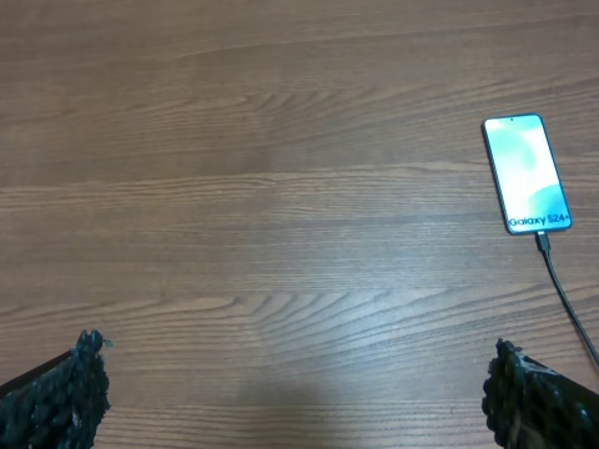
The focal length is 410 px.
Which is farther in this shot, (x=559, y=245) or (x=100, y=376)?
(x=559, y=245)

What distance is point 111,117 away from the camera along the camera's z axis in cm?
58.4

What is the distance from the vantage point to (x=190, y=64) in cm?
60.3

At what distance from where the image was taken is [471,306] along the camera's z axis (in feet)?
1.52

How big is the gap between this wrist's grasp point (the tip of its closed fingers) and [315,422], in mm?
390

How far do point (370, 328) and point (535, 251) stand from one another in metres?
0.22

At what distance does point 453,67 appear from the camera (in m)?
0.57

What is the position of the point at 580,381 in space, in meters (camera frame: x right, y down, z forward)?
(0.304, 0.169, 0.432)

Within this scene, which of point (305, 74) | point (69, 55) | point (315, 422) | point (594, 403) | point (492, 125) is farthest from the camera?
point (69, 55)

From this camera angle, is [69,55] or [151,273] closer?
[151,273]

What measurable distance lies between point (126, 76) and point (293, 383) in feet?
1.63

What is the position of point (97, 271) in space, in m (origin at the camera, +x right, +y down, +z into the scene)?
(-0.255, 0.059, 0.512)

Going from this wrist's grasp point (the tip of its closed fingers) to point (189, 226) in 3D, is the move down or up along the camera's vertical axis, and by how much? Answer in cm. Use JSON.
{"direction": "up", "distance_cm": 3.1}

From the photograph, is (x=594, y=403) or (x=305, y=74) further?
(x=305, y=74)

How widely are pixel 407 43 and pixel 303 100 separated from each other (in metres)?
0.18

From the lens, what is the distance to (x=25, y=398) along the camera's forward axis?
0.07m

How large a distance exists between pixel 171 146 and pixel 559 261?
513mm

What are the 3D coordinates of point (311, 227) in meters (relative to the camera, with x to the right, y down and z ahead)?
(0.015, 0.004, 0.508)

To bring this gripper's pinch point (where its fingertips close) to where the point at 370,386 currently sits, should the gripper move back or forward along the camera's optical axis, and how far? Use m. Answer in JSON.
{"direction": "forward", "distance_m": 0.351}

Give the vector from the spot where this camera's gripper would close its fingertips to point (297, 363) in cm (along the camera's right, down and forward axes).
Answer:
(-0.2, 12.4, 36.4)

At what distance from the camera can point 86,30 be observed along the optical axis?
0.64 m

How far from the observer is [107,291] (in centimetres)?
50.3

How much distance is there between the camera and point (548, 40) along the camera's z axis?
57.0 centimetres

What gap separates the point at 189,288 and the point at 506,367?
446 millimetres

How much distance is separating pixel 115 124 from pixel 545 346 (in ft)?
2.04

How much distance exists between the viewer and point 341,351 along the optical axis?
0.46 m

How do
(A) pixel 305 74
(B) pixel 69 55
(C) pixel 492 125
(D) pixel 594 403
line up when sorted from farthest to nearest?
(B) pixel 69 55 → (A) pixel 305 74 → (C) pixel 492 125 → (D) pixel 594 403
